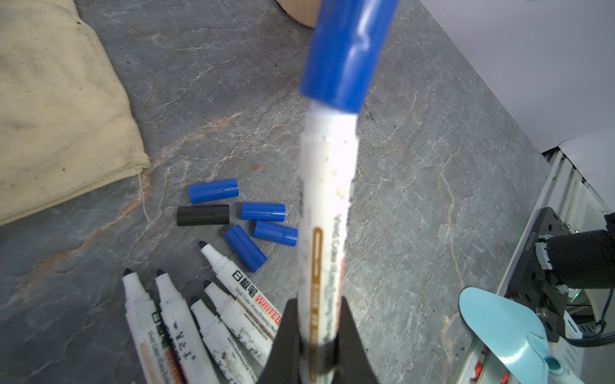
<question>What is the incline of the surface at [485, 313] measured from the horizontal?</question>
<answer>18 degrees</answer>
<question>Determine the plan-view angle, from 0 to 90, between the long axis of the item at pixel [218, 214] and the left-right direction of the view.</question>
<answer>5 degrees</answer>
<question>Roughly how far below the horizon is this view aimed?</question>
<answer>60 degrees</answer>
